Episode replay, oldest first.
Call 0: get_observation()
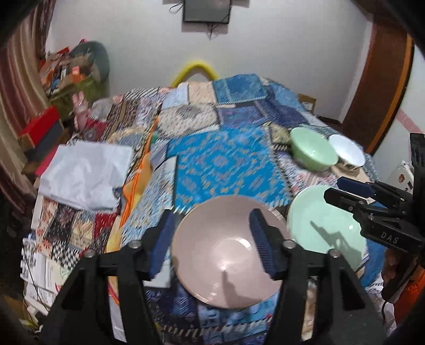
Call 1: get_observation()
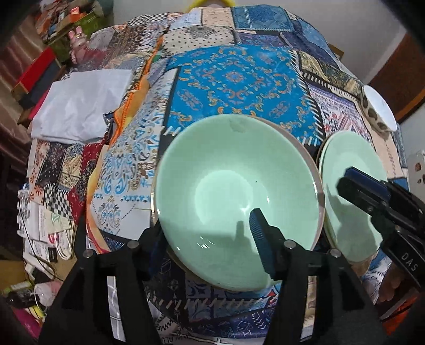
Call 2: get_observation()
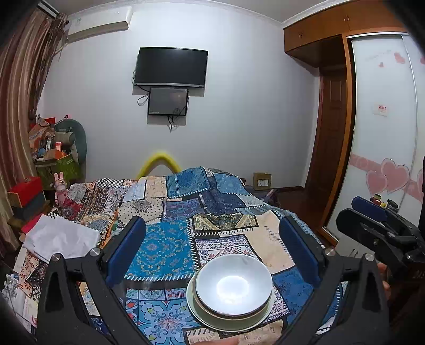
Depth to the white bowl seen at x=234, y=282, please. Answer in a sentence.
From the lens, the white bowl seen at x=234, y=282 is about 29.1 cm away.

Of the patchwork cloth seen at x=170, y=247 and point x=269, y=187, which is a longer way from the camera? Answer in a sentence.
Looking at the patchwork cloth seen at x=170, y=247 and point x=269, y=187, the one further back is point x=269, y=187.

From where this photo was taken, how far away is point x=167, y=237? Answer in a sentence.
The z-distance from the camera to point x=167, y=237 is 48.5 cm.

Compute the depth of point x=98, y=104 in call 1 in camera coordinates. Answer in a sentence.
Point x=98, y=104 in call 1 lies at roughly 38.0 cm from the camera.

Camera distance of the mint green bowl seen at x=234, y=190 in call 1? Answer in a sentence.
The depth of the mint green bowl seen at x=234, y=190 in call 1 is 15.4 cm.

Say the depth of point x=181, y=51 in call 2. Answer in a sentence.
The camera depth at point x=181, y=51 in call 2 is 132.8 cm.

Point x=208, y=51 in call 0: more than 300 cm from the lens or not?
No

